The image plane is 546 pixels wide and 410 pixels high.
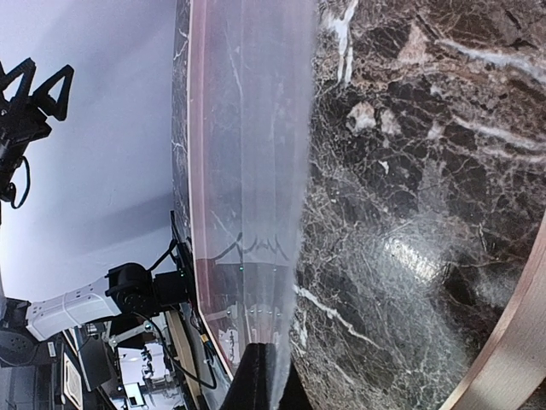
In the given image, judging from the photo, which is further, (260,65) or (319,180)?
(260,65)

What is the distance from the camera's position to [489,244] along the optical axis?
0.067 metres

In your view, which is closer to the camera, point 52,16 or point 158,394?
point 52,16

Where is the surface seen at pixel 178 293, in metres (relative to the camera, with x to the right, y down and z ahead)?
(-0.156, 0.158, 0.497)

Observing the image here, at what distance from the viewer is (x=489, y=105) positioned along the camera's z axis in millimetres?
61

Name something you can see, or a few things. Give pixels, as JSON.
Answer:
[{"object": "clear pane", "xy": [247, 171]}]

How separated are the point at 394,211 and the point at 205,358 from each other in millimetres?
538

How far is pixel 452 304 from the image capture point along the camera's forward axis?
0.260 feet

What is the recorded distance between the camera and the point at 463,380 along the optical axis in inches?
2.85

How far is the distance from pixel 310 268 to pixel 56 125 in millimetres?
582

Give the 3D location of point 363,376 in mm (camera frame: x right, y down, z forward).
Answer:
(48, 84, 122)

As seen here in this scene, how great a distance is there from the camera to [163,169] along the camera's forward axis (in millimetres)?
626

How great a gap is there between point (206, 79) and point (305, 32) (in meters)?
0.189

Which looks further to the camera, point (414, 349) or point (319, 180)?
point (319, 180)

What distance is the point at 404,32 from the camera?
0.264 ft

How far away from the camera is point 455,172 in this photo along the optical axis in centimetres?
7.5

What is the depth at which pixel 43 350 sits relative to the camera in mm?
715

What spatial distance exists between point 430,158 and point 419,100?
19mm
